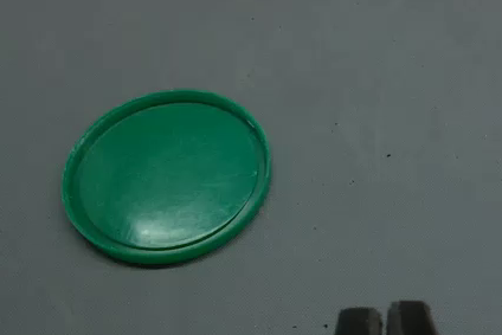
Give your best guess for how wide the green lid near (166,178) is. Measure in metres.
about 0.085 meters
